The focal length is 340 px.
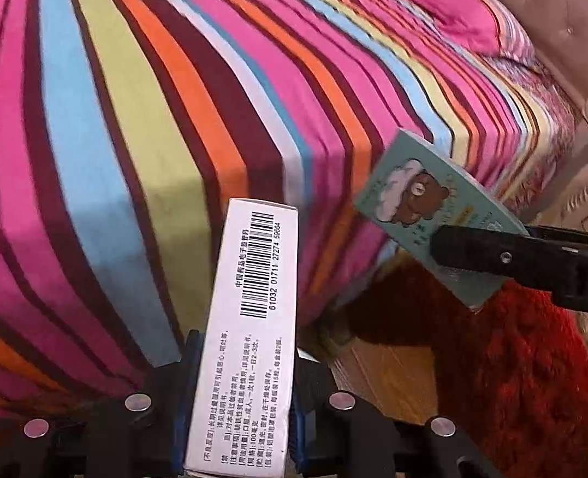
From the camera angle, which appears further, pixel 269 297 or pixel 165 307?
pixel 165 307

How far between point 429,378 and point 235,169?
0.735 meters

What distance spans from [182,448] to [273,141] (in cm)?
16.2

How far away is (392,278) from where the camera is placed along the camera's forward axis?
1.439ft

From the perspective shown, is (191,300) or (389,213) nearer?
(389,213)

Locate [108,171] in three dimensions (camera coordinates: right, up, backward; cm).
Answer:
(-8.8, 3.4, -14.3)

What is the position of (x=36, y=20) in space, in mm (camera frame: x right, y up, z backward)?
(-203, 194, -174)

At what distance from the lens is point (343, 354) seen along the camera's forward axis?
662 mm

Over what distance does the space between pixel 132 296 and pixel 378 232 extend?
8.78 inches

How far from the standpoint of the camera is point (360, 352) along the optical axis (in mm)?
678

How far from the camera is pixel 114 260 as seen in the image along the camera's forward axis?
0.156 m

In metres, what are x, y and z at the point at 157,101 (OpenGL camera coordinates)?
(-0.074, 0.079, -0.166)

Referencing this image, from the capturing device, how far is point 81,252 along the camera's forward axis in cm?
14.0

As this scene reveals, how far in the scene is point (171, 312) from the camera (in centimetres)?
22.4

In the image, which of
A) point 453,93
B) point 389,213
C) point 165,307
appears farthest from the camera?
point 453,93

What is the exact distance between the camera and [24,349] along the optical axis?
0.513 ft

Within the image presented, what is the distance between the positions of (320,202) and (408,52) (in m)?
0.239

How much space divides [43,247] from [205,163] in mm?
92

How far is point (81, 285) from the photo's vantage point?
152 millimetres

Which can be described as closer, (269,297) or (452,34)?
(269,297)

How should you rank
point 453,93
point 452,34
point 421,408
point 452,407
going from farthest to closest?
1. point 421,408
2. point 452,34
3. point 453,93
4. point 452,407

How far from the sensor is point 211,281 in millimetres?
222

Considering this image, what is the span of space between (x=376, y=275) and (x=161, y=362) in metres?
0.292
